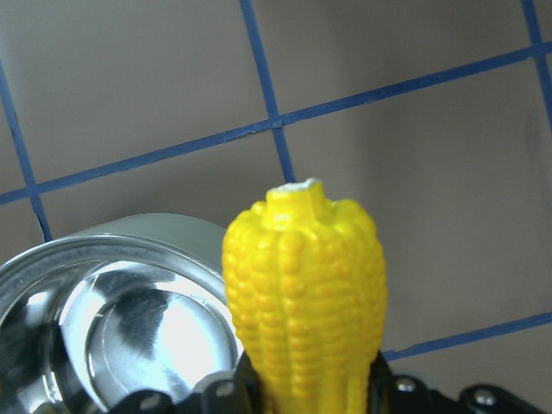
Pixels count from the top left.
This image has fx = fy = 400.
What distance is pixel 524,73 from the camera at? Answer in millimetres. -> 352 millimetres
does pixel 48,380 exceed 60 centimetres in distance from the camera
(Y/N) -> N
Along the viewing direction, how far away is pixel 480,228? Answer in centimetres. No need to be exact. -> 36 centimetres
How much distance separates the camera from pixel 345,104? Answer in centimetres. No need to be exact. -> 36 centimetres
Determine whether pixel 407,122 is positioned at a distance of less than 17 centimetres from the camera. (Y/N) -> N
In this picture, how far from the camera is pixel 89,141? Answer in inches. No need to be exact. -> 15 inches
